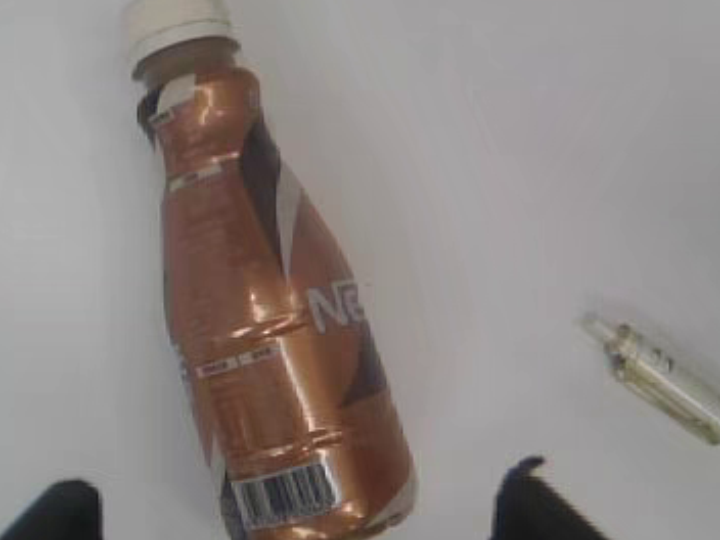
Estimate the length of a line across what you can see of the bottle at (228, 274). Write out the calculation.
Physical size ≈ 4.9 cm
Edges: (165, 293), (334, 243)
Apparent size = √((334 − 165)² + (293 − 243)²) = 176 px
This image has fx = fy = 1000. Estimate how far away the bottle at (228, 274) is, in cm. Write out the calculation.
Distance = focal length × physical size / apparent size = 1000 × 4.9 / 176 = 27.8 cm
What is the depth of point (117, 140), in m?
0.322
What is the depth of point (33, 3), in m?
0.322
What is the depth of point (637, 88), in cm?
34.0
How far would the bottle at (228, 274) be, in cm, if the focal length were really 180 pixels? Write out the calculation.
Distance = focal length × physical size / apparent size = 180 × 4.9 / 176 = 5.0 cm
